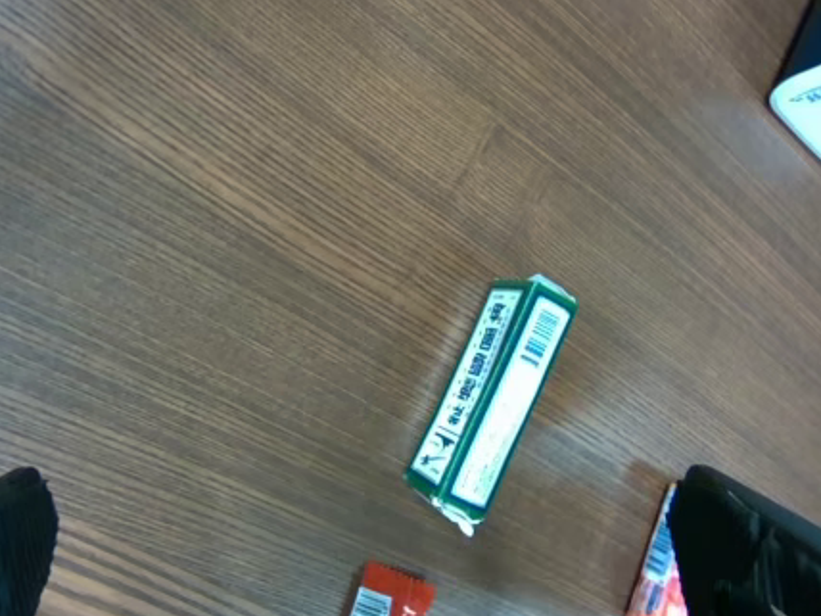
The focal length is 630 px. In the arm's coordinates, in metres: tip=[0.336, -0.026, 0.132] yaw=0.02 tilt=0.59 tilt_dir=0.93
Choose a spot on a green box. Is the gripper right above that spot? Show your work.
Green box: pixel (461, 461)
Where the gripper would land: (212, 370)
Error right in the picture ~ 0.088 m
Error up in the picture ~ -0.034 m
Picture right, in the arm's axes = (cos(yaw), sin(yaw)) = (cos(0.02), sin(0.02)) = (1.000, 0.020)
Picture up, in the arm's axes = (-sin(yaw), cos(yaw)) = (-0.020, 1.000)
Move = error right * picture right + error up * picture up = 0.088 * (1.000, 0.020) + (-0.034) * (-0.020, 1.000) = (0.089, -0.032) m
Goal = tip + move = (0.336, -0.026) + (0.089, -0.032) = (0.425, -0.058) m
Length of the move = sqrt(0.089**2 + (-0.032)**2) = 0.095 m
Lined up (within 0.02 m)? 0.095 >= 0.02, so no
